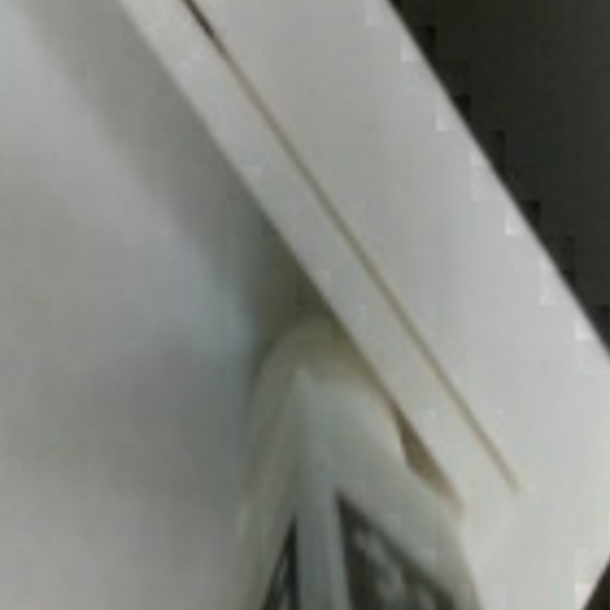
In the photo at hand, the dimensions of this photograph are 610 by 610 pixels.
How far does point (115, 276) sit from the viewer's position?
14.9cm

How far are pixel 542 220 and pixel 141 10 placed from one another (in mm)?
88

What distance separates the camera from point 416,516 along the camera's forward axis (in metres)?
0.104

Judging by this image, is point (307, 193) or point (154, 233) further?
point (154, 233)

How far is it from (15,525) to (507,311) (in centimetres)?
11.0

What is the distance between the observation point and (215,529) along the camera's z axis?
6.17 inches

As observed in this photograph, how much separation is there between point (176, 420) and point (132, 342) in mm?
13

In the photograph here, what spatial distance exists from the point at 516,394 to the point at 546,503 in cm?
1.4

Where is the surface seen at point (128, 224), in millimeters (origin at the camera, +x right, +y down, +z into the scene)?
(-37, -9, 147)

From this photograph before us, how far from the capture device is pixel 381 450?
119 mm

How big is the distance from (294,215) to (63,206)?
55mm

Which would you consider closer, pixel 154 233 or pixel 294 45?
pixel 294 45

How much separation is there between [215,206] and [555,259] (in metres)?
0.075

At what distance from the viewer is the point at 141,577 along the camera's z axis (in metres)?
0.158

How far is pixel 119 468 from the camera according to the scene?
154 millimetres

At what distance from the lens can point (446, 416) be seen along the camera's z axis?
12.5cm

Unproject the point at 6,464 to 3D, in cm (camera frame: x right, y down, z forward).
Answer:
(-6.5, 2.0, 15.4)

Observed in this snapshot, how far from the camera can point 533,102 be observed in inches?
5.78

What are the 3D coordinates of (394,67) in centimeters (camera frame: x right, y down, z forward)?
(1.5, -2.2, 11.6)

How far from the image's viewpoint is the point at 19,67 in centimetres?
14.2

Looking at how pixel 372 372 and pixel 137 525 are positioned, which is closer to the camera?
pixel 372 372
